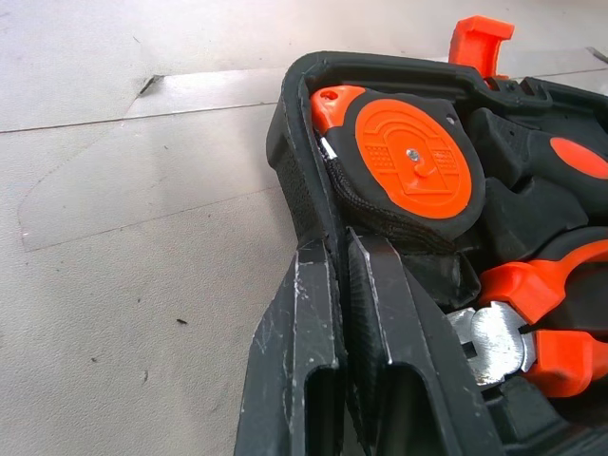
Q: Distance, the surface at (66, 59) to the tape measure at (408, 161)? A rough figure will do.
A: about 11 cm
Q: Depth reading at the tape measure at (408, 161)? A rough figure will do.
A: about 9 cm
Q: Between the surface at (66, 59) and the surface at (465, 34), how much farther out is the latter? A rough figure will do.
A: about 4 cm
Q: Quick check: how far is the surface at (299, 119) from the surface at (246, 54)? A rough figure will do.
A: about 7 cm
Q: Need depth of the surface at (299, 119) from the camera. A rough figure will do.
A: about 9 cm
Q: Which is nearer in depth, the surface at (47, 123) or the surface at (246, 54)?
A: the surface at (47, 123)
